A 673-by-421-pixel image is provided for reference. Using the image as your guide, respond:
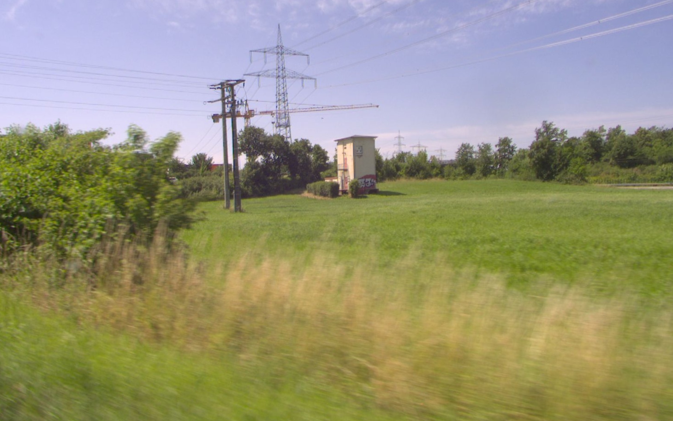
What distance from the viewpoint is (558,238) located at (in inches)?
822

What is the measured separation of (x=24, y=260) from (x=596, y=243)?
19495 millimetres

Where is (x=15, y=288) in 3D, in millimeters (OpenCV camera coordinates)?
(-4963, 1162, 6668)

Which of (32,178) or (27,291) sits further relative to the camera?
(32,178)

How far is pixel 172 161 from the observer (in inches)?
290

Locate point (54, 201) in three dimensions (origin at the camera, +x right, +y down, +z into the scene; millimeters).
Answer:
(-4949, -160, 7573)

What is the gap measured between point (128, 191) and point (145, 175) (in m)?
0.60

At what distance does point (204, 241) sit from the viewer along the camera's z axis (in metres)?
21.8

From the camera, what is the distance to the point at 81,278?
20.1 ft

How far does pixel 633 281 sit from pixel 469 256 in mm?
5129

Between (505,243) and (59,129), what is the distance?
16619mm

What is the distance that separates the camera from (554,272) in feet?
47.3

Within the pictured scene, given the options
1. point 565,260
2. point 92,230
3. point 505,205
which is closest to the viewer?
point 92,230

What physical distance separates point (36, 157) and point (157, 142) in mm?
4979

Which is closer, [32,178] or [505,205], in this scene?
[32,178]

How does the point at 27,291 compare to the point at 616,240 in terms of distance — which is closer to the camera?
the point at 27,291

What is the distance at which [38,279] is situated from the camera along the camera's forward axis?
21.2 ft

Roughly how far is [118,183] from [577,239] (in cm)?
1894

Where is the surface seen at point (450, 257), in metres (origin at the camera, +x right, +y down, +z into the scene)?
(4.04, 1.60, 16.54)

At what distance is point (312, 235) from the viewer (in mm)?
22478

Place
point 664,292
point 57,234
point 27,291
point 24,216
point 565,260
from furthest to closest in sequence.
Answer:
point 565,260 → point 664,292 → point 24,216 → point 57,234 → point 27,291

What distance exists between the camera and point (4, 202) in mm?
7970

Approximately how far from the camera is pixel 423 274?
14273 mm
